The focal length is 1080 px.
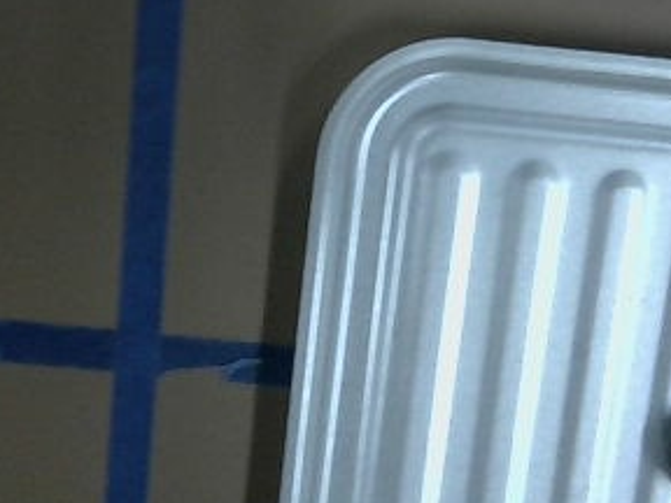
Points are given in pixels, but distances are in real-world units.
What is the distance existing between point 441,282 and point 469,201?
0.79 inches

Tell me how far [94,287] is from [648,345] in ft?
0.421

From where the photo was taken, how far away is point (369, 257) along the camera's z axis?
0.248 m

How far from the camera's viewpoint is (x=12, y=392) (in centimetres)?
26.0

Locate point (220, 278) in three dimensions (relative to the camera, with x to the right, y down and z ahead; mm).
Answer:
(-26, 6, 252)

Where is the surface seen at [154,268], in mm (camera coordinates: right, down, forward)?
(-41, 4, 252)

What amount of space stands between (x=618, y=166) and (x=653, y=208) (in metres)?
0.013

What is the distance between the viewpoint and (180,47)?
240 mm

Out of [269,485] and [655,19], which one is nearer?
[655,19]

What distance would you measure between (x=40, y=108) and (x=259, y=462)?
0.313 feet

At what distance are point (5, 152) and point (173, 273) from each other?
45 millimetres

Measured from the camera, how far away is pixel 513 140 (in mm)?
241

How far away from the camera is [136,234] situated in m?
0.250

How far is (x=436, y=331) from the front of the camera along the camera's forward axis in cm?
25.2

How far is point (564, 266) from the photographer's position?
248 mm

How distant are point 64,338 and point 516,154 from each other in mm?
111

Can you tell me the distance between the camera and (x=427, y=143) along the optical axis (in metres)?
0.242

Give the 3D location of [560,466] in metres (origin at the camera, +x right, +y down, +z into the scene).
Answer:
(0.053, 0.051, 0.259)

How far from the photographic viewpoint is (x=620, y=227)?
9.65 inches

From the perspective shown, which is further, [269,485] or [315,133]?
[269,485]

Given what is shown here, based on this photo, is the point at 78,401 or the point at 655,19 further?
the point at 78,401
